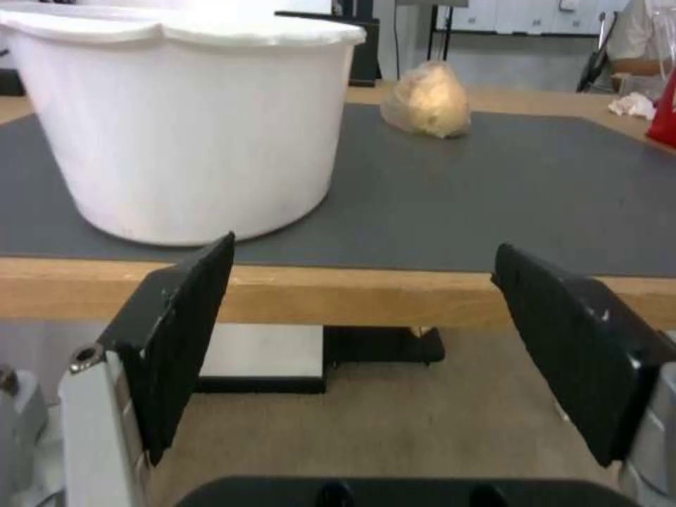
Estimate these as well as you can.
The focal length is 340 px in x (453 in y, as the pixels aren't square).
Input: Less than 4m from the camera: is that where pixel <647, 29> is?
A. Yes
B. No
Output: A
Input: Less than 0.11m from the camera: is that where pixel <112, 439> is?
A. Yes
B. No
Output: A
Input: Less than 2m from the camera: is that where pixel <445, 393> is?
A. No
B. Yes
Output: B
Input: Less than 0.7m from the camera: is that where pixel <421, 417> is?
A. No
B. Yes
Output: A
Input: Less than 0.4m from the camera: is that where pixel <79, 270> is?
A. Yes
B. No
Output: A
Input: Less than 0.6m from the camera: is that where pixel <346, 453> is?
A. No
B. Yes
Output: A
